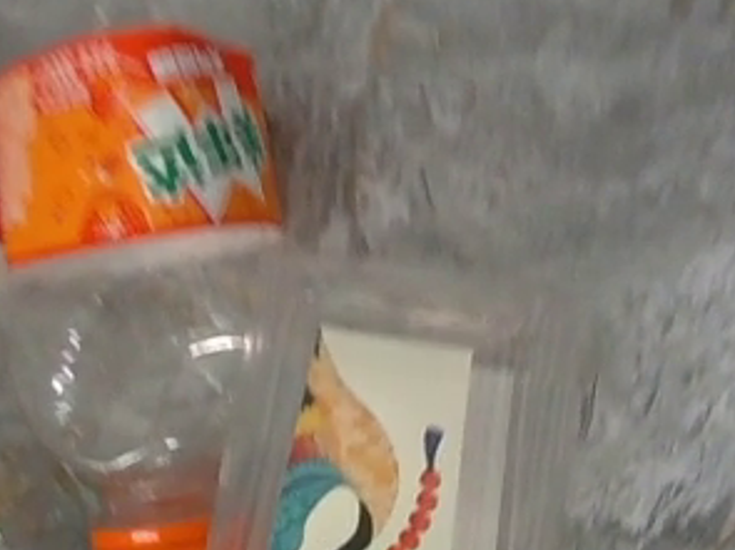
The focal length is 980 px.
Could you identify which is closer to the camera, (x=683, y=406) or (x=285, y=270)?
(x=683, y=406)

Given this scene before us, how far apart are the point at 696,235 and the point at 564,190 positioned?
0.03 meters

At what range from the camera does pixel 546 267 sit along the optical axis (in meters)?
0.21

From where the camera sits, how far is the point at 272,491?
15.9 cm

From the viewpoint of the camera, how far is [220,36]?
0.24 meters

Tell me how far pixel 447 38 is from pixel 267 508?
12.1 centimetres

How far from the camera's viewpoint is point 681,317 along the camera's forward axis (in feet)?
0.67

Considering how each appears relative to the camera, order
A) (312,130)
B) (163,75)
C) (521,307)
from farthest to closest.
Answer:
(312,130) → (521,307) → (163,75)

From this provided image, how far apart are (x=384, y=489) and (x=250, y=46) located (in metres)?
0.13

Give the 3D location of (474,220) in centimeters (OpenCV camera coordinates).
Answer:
(2.4, -1.3, 21.9)

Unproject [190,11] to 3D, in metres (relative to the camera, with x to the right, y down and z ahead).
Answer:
(-0.046, -0.069, 0.249)

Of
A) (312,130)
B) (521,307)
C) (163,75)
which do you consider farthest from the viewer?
(312,130)

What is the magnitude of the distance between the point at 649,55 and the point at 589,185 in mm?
33

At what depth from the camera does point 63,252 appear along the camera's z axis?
187 millimetres

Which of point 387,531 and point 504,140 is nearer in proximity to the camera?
point 387,531

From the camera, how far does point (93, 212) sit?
7.28 inches

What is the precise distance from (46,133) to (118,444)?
0.219 feet

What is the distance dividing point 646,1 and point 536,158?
0.146ft

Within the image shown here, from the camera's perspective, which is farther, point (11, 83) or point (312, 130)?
point (312, 130)

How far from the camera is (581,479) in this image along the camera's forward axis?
0.668ft

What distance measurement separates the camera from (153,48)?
0.19 m

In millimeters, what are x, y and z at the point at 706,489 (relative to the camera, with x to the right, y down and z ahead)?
(67, 42, 197)

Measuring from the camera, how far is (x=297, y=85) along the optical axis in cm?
23.7
